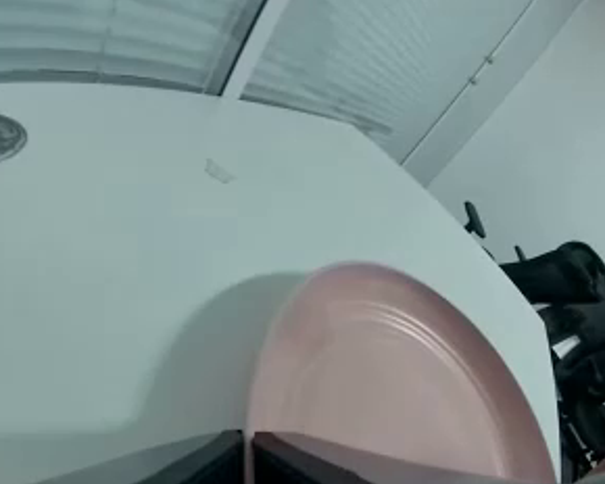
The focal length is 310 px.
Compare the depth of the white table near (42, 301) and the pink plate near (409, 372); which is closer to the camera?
white table
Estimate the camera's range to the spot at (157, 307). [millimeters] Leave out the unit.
136
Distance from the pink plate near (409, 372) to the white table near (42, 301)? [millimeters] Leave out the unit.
207
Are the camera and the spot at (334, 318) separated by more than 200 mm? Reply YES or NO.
NO.
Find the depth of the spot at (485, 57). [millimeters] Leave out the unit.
1058
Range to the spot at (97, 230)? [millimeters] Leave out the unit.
145
